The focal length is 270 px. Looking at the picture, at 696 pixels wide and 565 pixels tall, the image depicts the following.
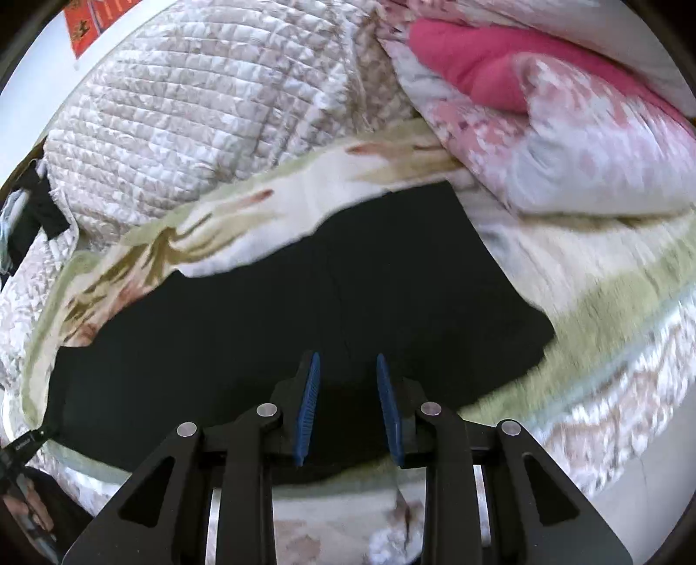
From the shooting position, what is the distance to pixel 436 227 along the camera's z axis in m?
0.177

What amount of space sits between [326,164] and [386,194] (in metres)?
0.180

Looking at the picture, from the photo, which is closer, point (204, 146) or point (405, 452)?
point (405, 452)

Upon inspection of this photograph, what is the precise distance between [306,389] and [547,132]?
0.215m

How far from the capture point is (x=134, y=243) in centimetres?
40.7

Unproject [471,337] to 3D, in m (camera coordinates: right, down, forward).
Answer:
(0.067, 0.025, 0.130)

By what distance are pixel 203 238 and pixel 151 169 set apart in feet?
0.945

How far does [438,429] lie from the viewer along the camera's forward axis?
0.067 meters

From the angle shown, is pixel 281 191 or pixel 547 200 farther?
pixel 281 191

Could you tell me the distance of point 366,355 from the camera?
0.144 metres

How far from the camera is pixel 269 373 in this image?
15.8 cm

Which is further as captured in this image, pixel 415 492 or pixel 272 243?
pixel 272 243

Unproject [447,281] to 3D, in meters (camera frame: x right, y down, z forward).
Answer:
(0.060, -0.005, 0.152)

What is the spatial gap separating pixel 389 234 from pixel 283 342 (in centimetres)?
10.4

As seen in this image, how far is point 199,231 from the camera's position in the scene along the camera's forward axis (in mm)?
343

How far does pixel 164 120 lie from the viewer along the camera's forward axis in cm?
36.4

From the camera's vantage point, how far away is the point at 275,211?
31.7 centimetres

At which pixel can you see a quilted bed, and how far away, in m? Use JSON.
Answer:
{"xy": [195, 108], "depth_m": 0.361}
